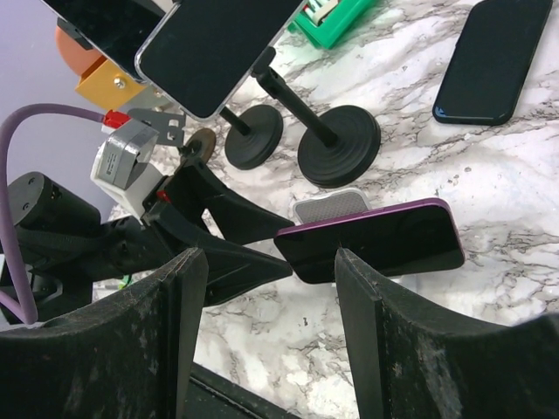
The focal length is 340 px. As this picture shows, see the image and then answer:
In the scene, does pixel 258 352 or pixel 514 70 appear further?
pixel 258 352

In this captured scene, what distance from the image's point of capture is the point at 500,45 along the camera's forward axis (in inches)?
13.59

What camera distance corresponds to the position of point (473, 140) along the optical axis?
33.9 centimetres

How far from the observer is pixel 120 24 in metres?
0.317

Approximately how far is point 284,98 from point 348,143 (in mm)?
105

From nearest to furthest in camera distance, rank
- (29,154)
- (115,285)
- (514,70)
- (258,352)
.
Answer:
1. (514,70)
2. (258,352)
3. (115,285)
4. (29,154)

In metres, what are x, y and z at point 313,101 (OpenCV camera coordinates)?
(0.045, -0.162, 0.502)

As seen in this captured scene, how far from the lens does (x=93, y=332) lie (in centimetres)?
6.3

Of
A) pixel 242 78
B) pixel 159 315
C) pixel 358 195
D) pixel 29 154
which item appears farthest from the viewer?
pixel 29 154

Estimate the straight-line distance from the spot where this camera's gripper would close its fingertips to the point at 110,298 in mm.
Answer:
71

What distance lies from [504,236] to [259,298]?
0.275 meters

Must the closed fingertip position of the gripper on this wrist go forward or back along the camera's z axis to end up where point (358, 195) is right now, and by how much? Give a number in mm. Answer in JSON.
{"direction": "forward", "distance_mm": 109}

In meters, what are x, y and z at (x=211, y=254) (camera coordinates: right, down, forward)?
(-0.057, 0.034, 0.278)

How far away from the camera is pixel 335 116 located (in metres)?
0.441

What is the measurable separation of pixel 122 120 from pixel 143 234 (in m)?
0.091

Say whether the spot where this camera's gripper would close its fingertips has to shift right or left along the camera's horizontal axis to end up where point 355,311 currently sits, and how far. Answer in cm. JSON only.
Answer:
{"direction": "right", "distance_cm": 2.9}

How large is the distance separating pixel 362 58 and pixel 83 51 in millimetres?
520

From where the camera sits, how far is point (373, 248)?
274 millimetres

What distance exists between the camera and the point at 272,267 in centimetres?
28.9

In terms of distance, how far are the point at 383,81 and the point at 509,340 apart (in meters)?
0.448

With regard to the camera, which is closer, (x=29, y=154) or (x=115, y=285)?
(x=115, y=285)

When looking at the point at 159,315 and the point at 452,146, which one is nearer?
the point at 159,315

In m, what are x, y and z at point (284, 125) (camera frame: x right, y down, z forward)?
(0.003, -0.132, 0.522)

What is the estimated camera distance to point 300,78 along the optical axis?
21.19 inches

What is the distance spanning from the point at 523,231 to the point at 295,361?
0.255 m

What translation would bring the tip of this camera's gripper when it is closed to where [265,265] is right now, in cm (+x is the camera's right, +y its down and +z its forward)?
(-0.9, 2.6, 13.9)

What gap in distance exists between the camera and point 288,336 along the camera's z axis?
0.389 m
